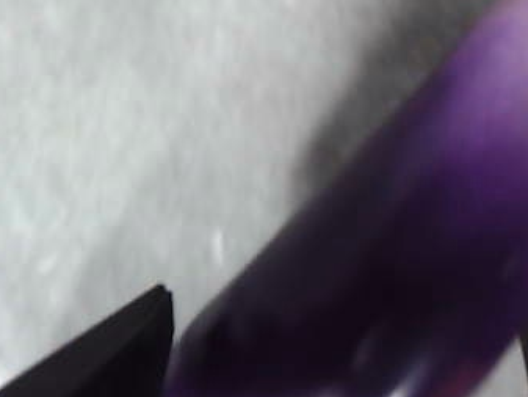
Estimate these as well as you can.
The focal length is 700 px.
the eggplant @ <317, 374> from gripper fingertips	0.03 m
